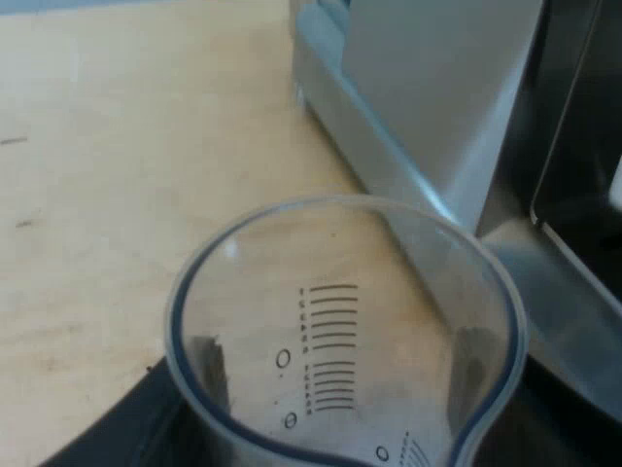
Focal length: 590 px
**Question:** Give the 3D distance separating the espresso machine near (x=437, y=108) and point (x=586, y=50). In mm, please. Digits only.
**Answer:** 52

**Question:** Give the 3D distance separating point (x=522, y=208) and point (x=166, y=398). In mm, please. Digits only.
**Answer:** 144

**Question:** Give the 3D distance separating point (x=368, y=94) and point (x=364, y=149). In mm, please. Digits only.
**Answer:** 23

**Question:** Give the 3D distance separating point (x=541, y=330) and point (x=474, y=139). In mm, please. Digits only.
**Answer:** 62

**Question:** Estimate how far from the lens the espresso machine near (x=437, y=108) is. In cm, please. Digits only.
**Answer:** 20.1

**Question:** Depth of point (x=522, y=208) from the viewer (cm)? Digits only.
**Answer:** 19.6

